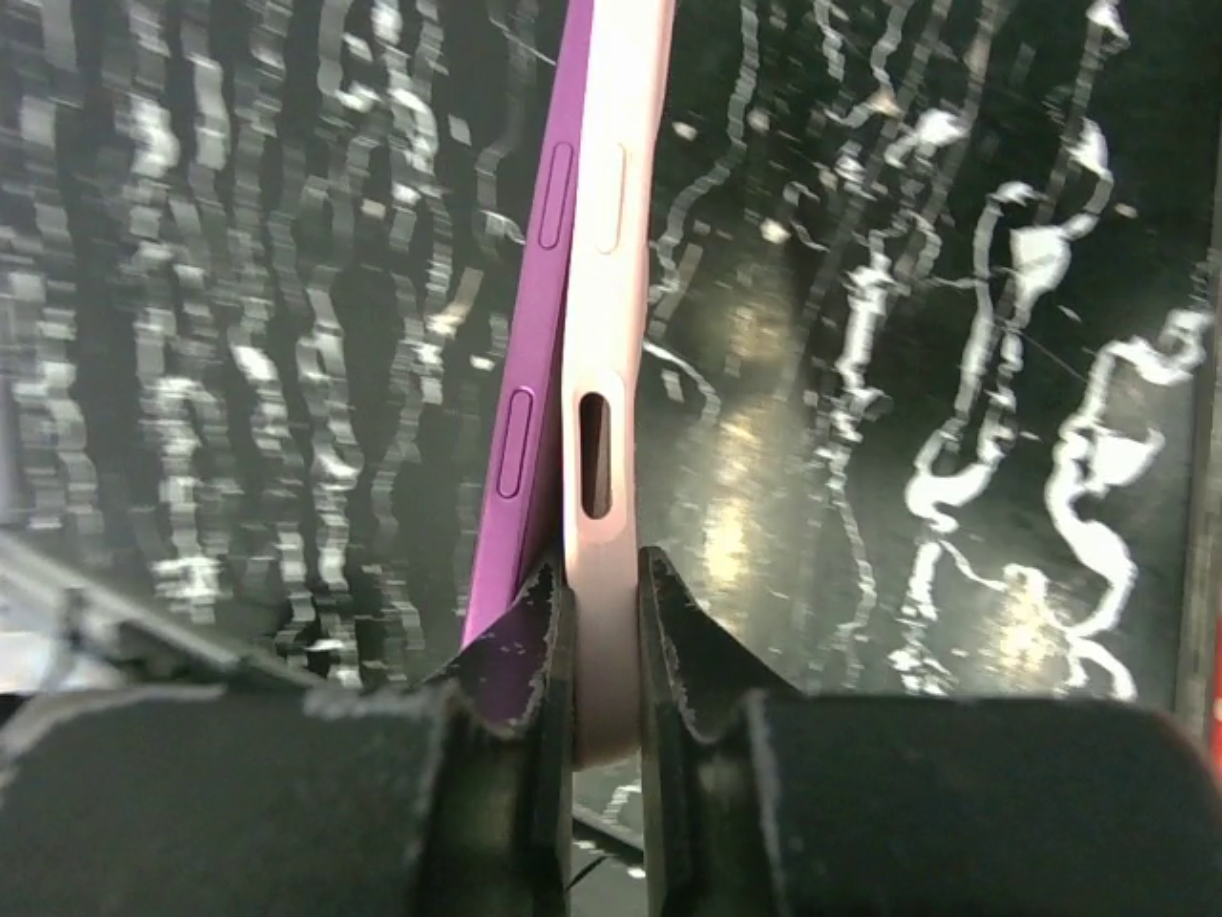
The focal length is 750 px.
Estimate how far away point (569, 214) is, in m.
0.10
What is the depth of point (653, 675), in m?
0.09
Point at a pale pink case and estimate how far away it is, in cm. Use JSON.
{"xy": [631, 46], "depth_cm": 9.9}
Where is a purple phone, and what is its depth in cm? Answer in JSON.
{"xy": [520, 516], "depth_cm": 11.5}
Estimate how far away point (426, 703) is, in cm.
3.7
